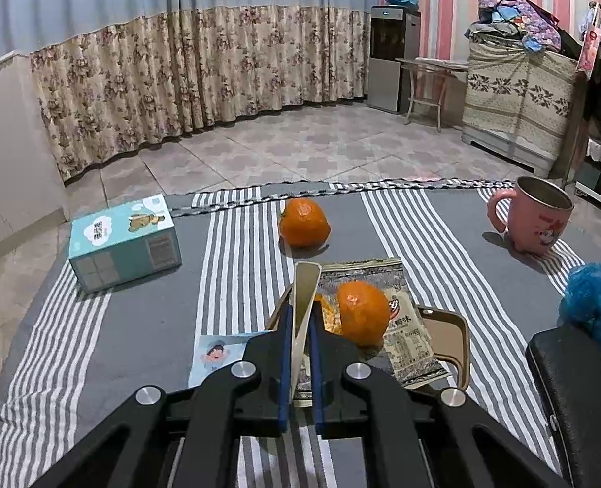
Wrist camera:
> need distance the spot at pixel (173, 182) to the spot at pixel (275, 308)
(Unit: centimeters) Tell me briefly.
approx 147 cm
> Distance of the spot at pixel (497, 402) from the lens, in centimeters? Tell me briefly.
I'd say 16 cm.
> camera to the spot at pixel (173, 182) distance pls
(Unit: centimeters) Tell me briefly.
150 cm from the camera.
